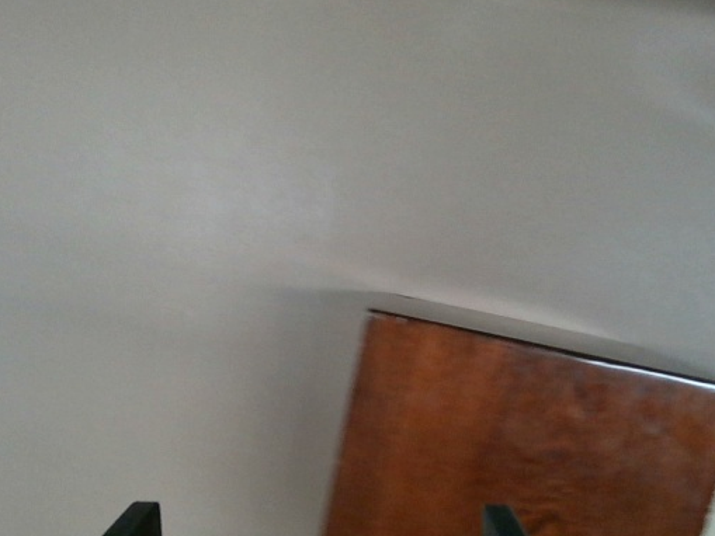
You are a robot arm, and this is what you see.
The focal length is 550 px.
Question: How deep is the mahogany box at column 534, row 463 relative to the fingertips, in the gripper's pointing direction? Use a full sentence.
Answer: The gripper's remaining advance to be level with the mahogany box at column 534, row 463 is 20.9 cm.

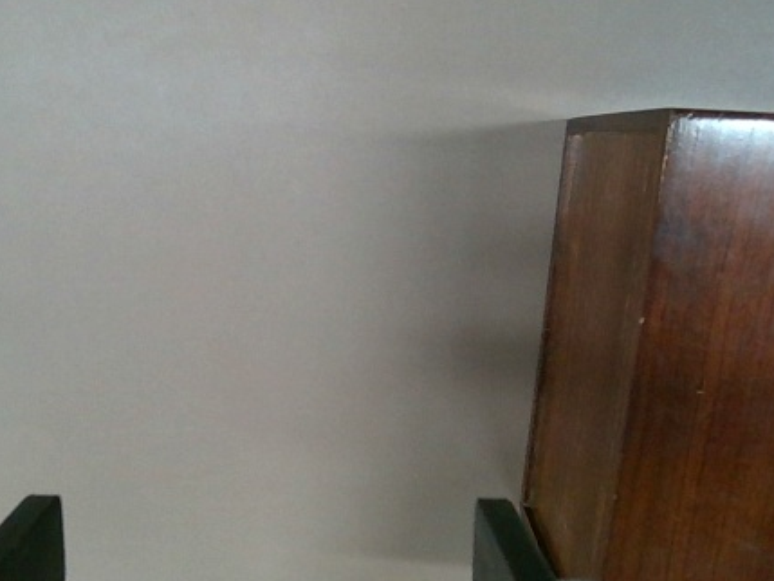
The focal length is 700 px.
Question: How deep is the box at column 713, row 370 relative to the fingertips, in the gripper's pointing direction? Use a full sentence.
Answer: The gripper's remaining advance to be level with the box at column 713, row 370 is 21.7 cm.

